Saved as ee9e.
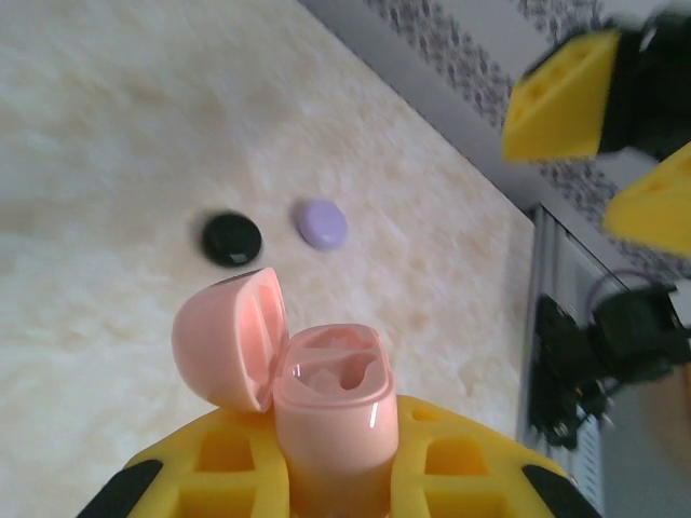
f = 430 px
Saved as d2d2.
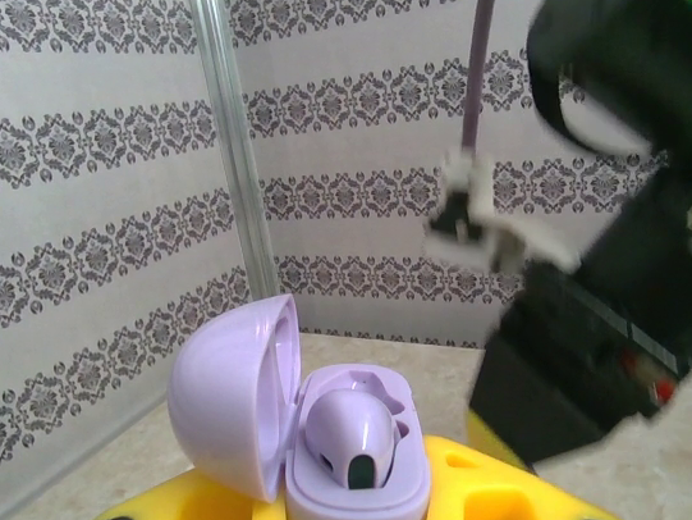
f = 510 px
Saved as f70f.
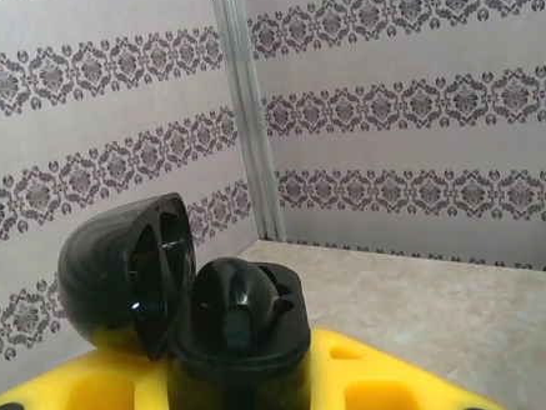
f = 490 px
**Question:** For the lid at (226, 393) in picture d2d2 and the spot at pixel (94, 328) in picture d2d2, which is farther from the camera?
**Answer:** the spot at pixel (94, 328) in picture d2d2

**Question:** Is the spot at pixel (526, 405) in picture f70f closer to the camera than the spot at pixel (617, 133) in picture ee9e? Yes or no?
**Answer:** no

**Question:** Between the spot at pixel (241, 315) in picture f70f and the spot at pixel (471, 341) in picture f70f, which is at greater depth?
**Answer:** the spot at pixel (471, 341) in picture f70f

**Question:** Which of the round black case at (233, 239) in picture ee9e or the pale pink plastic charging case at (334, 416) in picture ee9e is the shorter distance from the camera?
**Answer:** the pale pink plastic charging case

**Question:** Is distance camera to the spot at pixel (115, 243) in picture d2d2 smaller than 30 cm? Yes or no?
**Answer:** no

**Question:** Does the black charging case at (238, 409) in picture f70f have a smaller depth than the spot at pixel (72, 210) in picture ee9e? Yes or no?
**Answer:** yes

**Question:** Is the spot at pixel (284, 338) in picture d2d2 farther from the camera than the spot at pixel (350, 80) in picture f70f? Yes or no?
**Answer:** no

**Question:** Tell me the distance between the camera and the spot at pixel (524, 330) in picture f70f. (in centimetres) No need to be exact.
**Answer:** 52 cm

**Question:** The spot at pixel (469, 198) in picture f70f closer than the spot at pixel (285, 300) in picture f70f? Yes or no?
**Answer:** no

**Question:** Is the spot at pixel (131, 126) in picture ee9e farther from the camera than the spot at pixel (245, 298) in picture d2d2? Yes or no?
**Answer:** no

